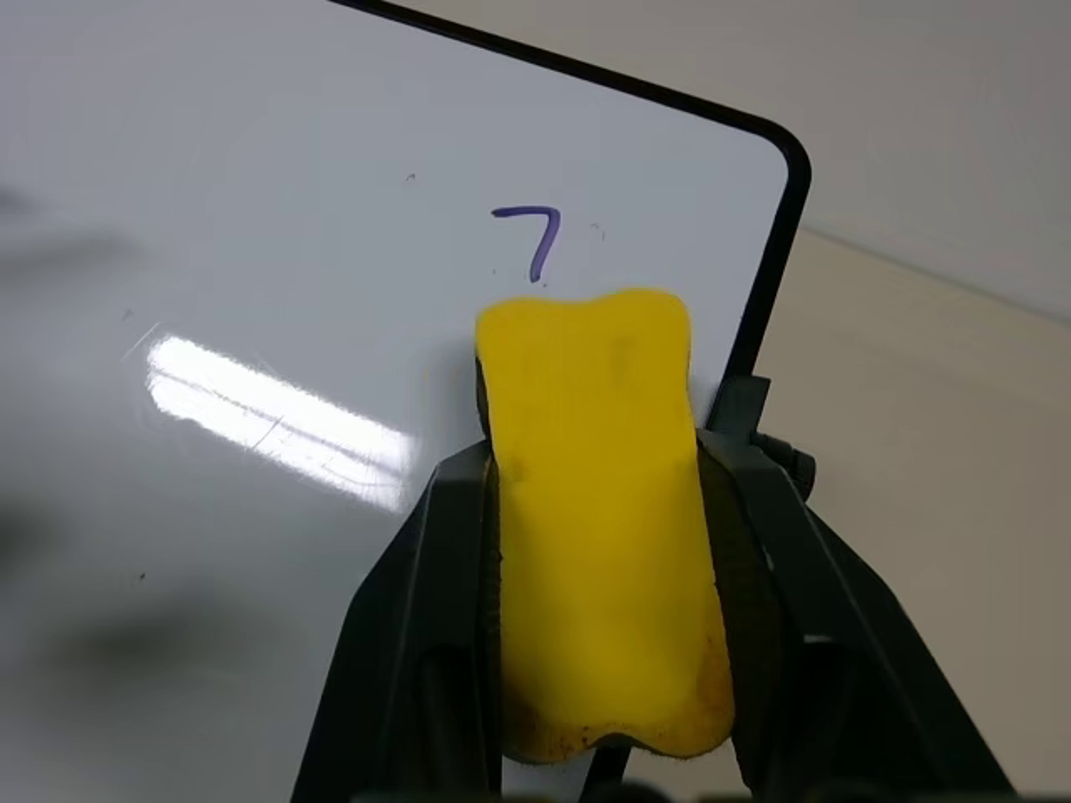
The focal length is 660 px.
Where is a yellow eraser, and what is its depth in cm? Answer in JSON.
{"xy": [594, 537], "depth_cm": 9.0}
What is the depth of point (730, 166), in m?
0.141
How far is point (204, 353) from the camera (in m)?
0.121
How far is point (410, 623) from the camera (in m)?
0.063
